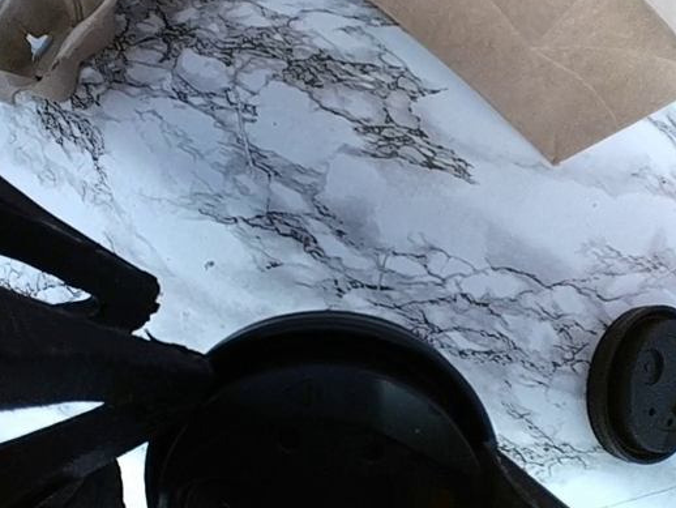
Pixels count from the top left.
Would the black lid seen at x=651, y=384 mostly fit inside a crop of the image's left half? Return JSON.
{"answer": "no"}
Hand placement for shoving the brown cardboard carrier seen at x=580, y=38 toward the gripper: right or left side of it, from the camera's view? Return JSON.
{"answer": "right"}
